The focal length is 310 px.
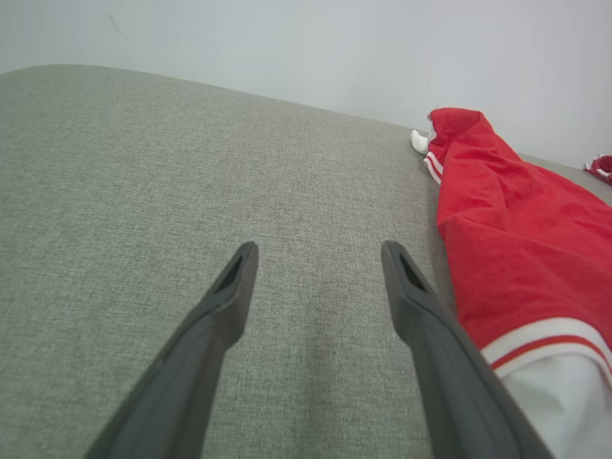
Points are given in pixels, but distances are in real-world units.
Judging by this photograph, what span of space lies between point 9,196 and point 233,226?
0.127 meters

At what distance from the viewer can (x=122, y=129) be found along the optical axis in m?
0.242

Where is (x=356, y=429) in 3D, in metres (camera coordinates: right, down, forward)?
(0.020, 0.081, 0.125)

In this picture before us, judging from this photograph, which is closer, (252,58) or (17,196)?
(17,196)

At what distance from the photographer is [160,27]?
0.475 meters

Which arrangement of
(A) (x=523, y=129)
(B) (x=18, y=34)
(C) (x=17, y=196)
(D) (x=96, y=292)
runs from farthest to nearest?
(A) (x=523, y=129) → (B) (x=18, y=34) → (C) (x=17, y=196) → (D) (x=96, y=292)

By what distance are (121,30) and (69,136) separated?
1.221 feet

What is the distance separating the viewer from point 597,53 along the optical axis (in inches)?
19.43

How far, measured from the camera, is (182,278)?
0.514 ft

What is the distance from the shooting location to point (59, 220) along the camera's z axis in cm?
16.7

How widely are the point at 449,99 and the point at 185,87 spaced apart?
451 mm

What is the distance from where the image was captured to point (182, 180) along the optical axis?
20.7 centimetres

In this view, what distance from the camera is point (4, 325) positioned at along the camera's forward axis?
0.128 metres

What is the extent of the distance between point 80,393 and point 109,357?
0.050ft

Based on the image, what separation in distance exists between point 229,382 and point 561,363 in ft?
0.425

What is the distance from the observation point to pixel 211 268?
0.164 metres

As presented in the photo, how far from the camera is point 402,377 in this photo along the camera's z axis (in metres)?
0.142

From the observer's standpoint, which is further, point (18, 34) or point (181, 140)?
point (18, 34)

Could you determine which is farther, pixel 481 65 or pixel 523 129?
pixel 523 129

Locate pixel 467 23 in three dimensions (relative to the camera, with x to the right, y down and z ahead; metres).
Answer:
(0.259, -0.331, 0.473)

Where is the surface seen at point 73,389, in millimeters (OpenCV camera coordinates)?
(-90, 62, 119)

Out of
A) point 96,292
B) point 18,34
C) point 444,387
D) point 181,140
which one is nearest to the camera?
point 444,387

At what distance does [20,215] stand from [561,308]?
0.266 m
